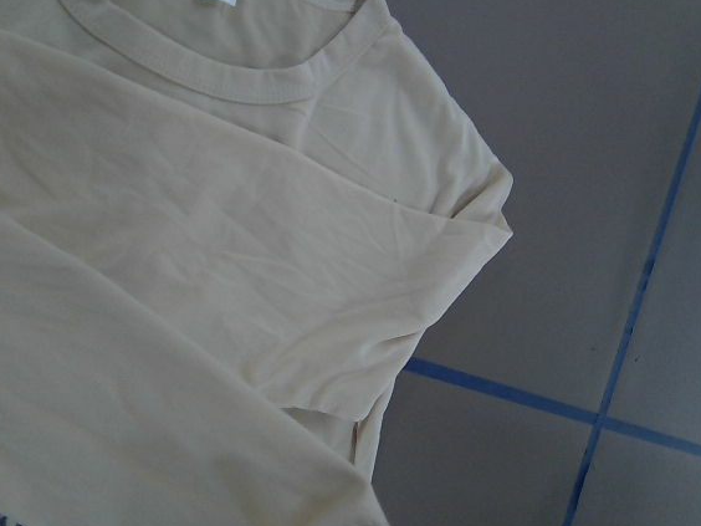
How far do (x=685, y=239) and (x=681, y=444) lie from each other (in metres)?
0.190

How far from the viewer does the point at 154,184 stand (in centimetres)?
28.6

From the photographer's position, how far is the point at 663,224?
0.484 m

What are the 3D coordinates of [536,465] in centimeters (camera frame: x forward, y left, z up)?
(44.0, -14.2, -15.5)

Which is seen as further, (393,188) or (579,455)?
(579,455)

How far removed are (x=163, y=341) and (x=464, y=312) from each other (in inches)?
9.54

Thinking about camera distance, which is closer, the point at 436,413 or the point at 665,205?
the point at 436,413

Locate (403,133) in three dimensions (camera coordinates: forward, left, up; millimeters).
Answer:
(357, -32, 79)

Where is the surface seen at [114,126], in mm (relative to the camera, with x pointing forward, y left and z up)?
(278, 113, 65)

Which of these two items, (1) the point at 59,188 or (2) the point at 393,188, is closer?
(1) the point at 59,188

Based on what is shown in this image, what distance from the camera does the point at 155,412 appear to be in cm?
19.5

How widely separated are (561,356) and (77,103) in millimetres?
365

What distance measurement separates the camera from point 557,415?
1.463 ft

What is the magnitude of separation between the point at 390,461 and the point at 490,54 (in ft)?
0.903

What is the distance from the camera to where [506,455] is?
0.424m

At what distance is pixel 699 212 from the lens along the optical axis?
507mm

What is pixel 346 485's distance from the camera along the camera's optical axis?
0.608ft

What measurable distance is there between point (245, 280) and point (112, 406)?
0.120m

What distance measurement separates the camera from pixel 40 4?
10.31 inches

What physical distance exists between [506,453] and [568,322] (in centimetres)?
11.0

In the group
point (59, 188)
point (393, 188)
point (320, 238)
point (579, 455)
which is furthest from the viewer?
point (579, 455)

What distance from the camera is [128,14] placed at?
0.916 ft

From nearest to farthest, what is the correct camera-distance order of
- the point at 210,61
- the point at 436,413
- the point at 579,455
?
1. the point at 210,61
2. the point at 436,413
3. the point at 579,455
